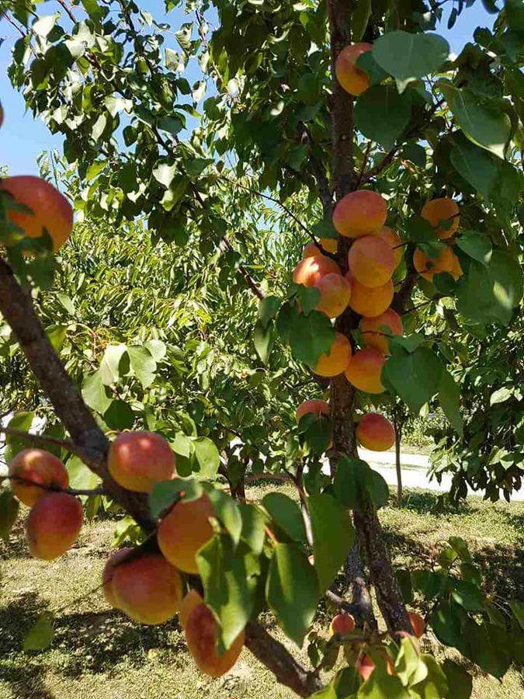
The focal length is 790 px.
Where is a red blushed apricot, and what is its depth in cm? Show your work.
Location: (185, 532)
Opposite edges: (173, 565), (203, 495)
Size in pixels = sqrt((203 - 173)^2 + (565 - 495)^2) = 76 px
Actual size ≈ 5.2 cm
Depth = focal length * actual size / size in pixels = 790 * 5.2 / 76 = 54.1 cm
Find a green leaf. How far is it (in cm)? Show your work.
Location: (228, 585)
Opposite edges: (219, 534), (230, 645)
Size in pixels = sqrt((230 - 219)^2 + (645 - 534)^2) = 112 px
Actual size ≈ 7.0 cm
Depth = focal length * actual size / size in pixels = 790 * 7.0 / 112 = 49.4 cm
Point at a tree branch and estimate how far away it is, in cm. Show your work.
Location: (280, 661)
Opposite edges: (245, 627), (314, 692)
Size in pixels = sqrt((314 - 245)^2 + (692 - 627)^2) = 95 px
Actual size ≈ 7.5 cm
Depth = focal length * actual size / size in pixels = 790 * 7.5 / 95 = 62.4 cm
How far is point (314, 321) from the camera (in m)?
0.780
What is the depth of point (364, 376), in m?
0.846
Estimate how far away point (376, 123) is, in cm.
71.2
